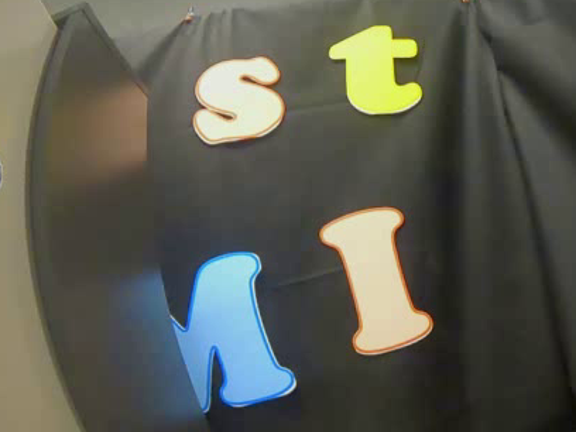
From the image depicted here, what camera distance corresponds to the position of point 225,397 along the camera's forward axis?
0.775m

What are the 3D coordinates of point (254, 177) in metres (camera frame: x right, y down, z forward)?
(-0.070, -0.088, 0.918)

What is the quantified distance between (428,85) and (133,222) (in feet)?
2.423

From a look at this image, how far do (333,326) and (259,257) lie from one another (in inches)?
8.14

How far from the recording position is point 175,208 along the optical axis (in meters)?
0.883

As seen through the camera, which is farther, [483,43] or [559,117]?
[483,43]

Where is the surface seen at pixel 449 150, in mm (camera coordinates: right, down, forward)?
(334, -167, 935)

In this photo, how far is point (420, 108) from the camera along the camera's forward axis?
971mm

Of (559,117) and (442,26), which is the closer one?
(559,117)

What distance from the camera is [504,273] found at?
79.6 cm

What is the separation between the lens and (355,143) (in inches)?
37.67

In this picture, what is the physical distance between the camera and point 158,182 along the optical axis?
88.8 centimetres

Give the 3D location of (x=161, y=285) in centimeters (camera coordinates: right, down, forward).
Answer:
(-18.1, 9.4, 61.4)

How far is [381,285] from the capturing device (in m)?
0.857

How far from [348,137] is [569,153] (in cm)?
45.1

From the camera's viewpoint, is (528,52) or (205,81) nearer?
(528,52)

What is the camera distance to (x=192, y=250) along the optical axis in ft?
2.838

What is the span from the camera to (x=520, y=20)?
0.854 meters

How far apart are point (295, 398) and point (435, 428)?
295mm

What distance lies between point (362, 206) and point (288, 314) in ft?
0.902

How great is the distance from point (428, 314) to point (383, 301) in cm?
9.9
